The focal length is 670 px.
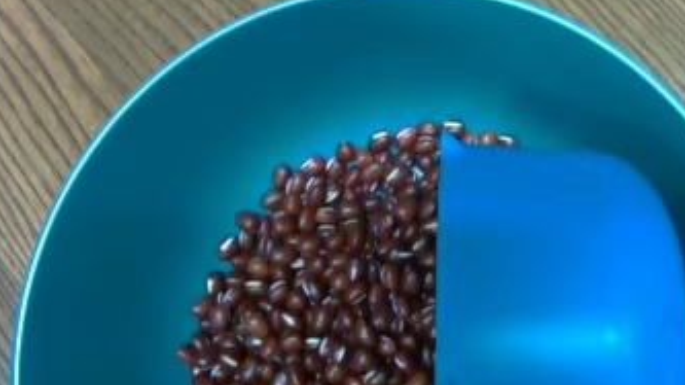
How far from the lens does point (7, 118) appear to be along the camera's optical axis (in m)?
0.29

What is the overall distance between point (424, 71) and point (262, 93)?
1.73 inches

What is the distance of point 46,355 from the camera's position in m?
0.16

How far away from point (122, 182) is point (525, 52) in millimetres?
103

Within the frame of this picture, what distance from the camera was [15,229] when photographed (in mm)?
279

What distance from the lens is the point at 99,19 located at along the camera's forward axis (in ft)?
0.94

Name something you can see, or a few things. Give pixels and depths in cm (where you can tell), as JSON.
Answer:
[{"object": "small blue scoop", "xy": [558, 328]}, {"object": "blue bowl", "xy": [116, 318], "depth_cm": 18.3}]

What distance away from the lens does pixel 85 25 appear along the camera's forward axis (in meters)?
0.29

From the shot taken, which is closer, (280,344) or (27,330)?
(27,330)

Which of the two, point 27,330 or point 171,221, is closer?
point 27,330

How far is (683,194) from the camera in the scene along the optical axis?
14.7 centimetres

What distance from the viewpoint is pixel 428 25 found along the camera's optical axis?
16.4 cm

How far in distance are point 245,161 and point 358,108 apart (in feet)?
0.12

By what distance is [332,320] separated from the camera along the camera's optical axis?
191 mm

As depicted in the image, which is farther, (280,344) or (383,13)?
(280,344)

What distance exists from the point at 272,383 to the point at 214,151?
0.07m

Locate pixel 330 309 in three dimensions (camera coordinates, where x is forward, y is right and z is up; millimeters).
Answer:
(192, -3, -33)

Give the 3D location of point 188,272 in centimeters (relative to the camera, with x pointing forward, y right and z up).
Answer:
(20.4, -4.4, -2.3)
